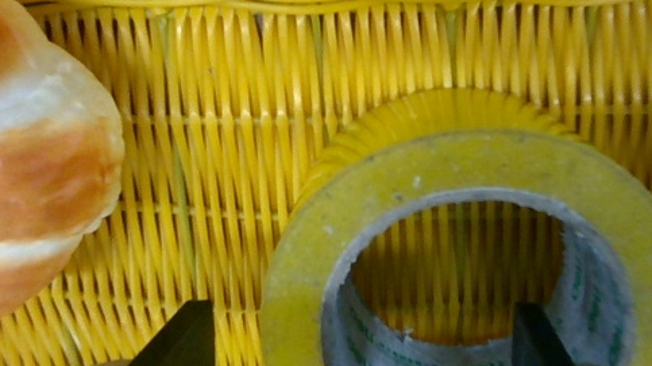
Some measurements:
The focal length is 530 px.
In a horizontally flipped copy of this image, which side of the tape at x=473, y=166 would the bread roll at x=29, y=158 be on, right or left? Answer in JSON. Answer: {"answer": "right"}
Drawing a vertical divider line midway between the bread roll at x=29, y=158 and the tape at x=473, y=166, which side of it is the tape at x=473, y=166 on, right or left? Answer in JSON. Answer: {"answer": "right"}
